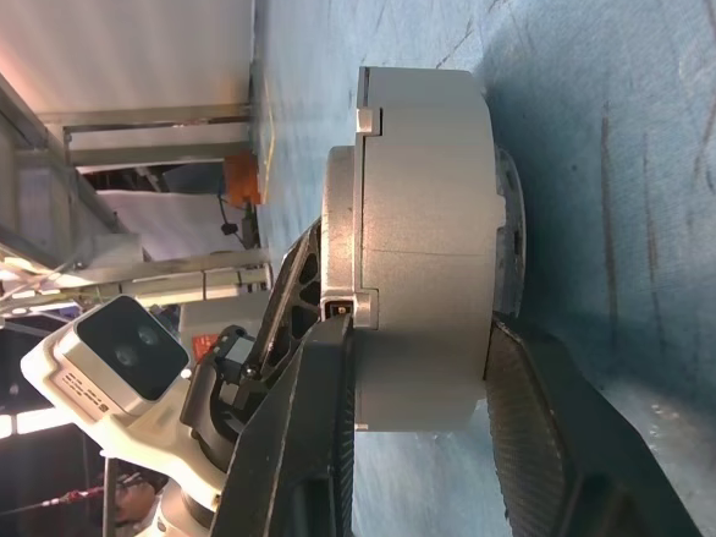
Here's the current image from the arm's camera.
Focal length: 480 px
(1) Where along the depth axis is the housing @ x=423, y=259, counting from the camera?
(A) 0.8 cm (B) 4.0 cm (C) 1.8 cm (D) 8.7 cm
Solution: D
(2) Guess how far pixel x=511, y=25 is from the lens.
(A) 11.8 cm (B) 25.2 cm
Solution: A
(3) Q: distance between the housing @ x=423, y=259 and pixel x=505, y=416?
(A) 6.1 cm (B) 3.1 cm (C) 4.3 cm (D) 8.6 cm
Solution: B
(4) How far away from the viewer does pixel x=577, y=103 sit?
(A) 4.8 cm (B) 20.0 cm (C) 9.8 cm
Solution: C
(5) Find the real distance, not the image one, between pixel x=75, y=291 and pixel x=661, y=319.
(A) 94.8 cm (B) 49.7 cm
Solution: A
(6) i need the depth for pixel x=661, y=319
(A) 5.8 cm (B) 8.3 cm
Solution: B
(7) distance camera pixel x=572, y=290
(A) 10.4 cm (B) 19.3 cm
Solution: A
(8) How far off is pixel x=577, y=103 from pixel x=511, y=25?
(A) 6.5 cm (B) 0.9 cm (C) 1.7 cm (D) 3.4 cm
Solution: D
